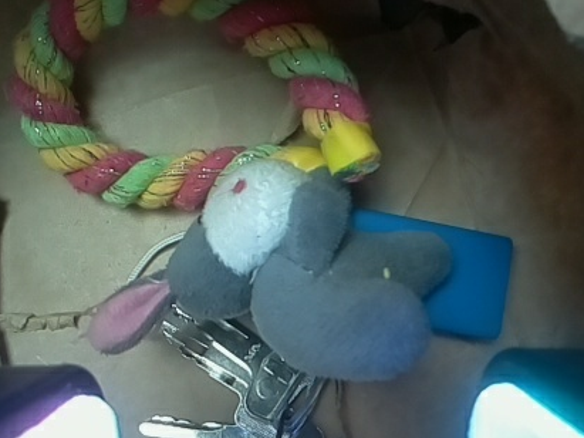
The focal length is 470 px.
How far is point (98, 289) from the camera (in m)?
0.15
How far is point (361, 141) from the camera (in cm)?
10.7
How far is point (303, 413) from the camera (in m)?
0.14
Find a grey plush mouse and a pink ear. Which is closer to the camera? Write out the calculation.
Grey plush mouse: pixel (330, 293), depth ~ 8.7 cm
Pink ear: pixel (128, 314), depth ~ 11.2 cm
Compare the depths: 8.7 < 11.2
Closer: grey plush mouse
